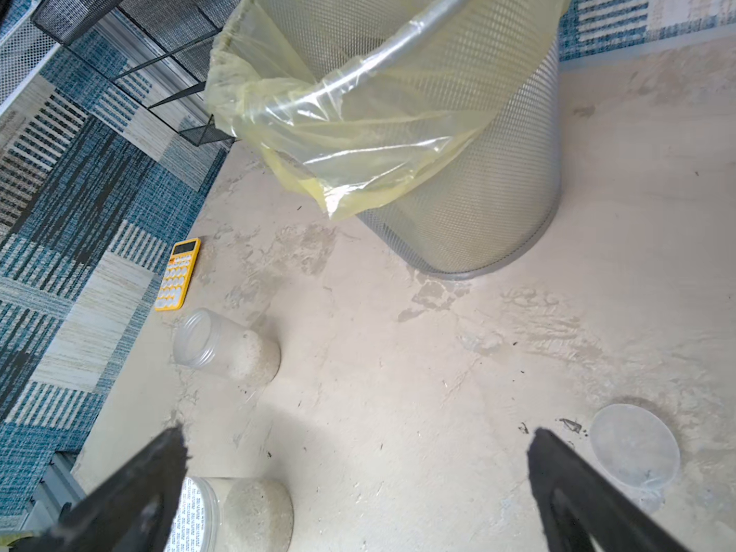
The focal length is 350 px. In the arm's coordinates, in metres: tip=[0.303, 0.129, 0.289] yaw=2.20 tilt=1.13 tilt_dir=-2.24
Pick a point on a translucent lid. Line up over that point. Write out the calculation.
Translucent lid: pixel (635, 446)
Going straight down, the gripper lands at: (525, 491)
Error right in the picture ≈ 0.087 m
Error up in the picture ≈ 0.027 m
Picture right, in the arm's axes = (cos(yaw), sin(yaw)) = (cos(2.20), sin(2.20)) = (-0.589, 0.808)
Picture up, in the arm's axes = (-sin(yaw), cos(yaw)) = (-0.808, -0.589)
Move = error right · picture right + error up · picture up = 0.087 · (-0.589, 0.808) + 0.027 · (-0.808, -0.589) = (-0.073, 0.054) m
Target = tip + move = (0.303, 0.129) + (-0.073, 0.054) = (0.230, 0.183) m
Length of the move = √((-0.073)² + 0.054²) = 0.091 m
Already lined up (within 0.02 m)? 0.091 ≥ 0.02, so no
